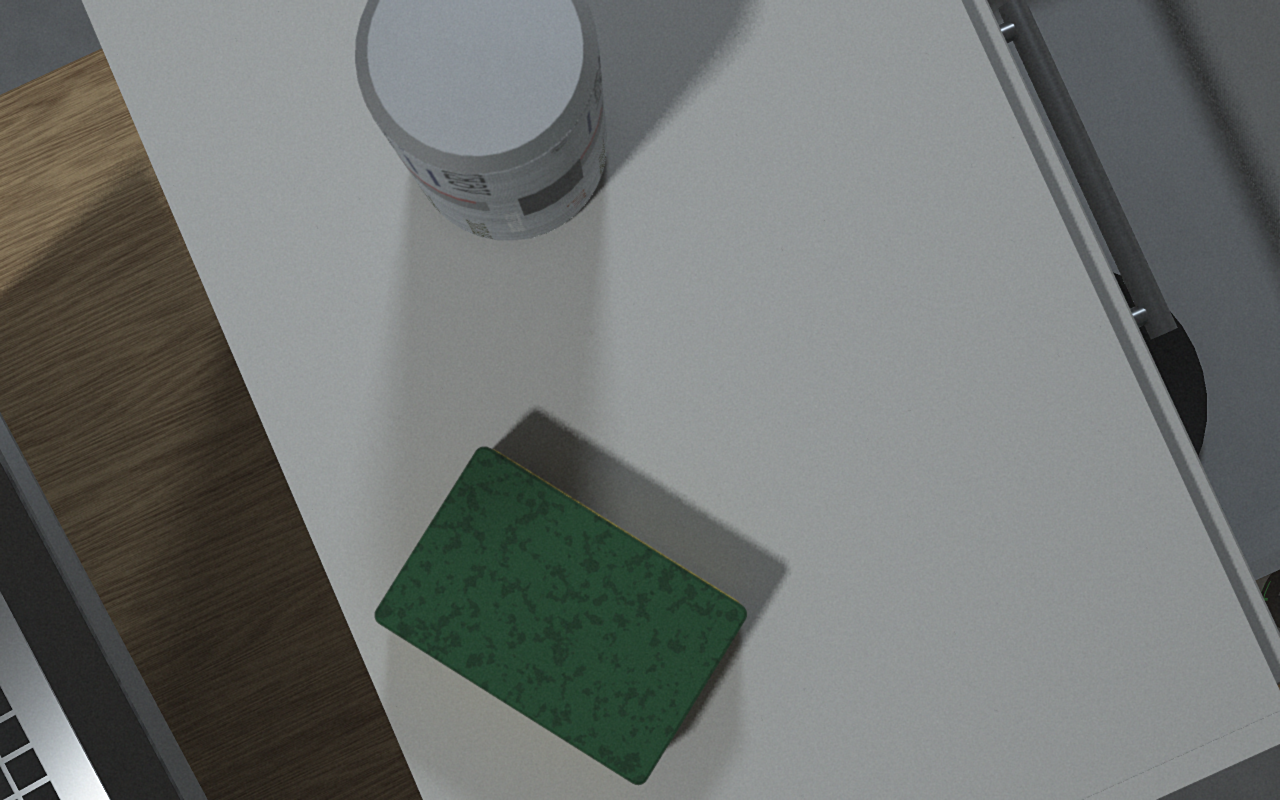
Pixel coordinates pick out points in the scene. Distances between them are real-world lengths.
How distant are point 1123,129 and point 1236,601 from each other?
39.0 centimetres

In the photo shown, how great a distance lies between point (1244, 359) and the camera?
2.911ft

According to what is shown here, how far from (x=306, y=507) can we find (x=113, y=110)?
42.2cm

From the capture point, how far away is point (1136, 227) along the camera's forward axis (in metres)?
0.892

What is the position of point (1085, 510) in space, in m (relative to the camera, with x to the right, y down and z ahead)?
(0.149, 0.037, 0.572)

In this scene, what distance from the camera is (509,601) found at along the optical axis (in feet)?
1.749

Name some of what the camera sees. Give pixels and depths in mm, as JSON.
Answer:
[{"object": "can", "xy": [489, 106], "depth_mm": 458}]

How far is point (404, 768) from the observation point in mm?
887

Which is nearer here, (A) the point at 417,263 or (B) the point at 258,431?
(A) the point at 417,263

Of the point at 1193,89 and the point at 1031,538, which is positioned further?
the point at 1193,89

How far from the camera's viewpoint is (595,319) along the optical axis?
57.6 cm

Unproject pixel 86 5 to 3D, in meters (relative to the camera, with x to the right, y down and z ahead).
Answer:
(-0.189, -0.135, 0.584)

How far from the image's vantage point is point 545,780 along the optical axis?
0.566 m

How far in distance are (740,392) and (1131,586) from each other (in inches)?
5.72

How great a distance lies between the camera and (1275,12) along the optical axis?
2.599ft

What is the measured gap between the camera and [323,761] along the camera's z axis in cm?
88.7

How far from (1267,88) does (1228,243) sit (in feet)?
0.300
